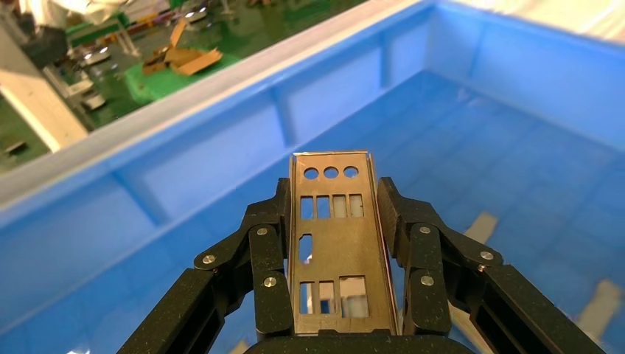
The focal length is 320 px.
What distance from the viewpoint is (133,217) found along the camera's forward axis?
21.5 cm

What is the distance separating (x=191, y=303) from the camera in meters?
0.088

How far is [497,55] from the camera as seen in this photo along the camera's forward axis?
0.934ft

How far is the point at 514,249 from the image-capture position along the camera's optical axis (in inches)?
8.06

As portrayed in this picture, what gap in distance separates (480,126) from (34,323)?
365mm

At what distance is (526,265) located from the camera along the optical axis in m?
0.197

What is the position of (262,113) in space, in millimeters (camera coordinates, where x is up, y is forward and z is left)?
(50, 238, 37)

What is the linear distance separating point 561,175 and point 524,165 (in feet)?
0.082

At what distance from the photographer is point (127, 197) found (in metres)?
0.204

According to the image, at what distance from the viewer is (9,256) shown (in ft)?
0.585

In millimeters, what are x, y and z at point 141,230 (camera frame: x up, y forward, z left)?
(-35, 224, 120)

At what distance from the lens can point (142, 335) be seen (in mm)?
79

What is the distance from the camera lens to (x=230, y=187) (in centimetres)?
25.5

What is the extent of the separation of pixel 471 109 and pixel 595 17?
270 mm

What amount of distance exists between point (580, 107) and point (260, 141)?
260 mm

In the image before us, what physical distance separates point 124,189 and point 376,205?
15.6cm

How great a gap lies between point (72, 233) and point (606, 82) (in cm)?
38.4

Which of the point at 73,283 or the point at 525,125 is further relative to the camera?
the point at 525,125

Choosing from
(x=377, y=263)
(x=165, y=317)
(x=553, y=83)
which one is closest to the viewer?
(x=165, y=317)

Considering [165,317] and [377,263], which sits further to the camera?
[377,263]

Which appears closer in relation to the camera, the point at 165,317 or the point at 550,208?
the point at 165,317

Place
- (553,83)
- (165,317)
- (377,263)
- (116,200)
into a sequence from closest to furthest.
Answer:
1. (165,317)
2. (377,263)
3. (116,200)
4. (553,83)

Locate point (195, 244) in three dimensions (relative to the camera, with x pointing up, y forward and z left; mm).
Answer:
(-45, 229, 84)
